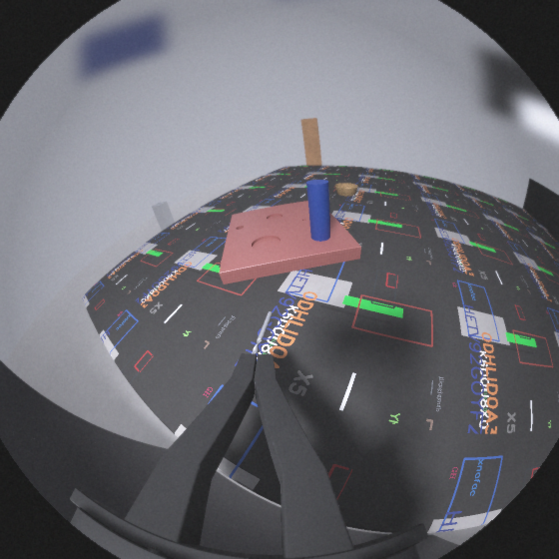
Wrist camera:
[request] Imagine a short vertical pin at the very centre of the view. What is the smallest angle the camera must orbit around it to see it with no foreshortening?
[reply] ~40°.
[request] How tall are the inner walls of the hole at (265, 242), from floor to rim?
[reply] ~0.004 m.
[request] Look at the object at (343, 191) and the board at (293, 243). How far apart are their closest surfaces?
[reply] ~0.086 m.
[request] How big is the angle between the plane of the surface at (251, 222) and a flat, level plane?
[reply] ~0°.
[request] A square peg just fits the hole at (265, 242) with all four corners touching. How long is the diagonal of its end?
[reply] ~0.036 m.
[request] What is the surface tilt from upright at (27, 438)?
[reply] ~0°.
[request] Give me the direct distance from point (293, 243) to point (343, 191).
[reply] ~0.239 m.
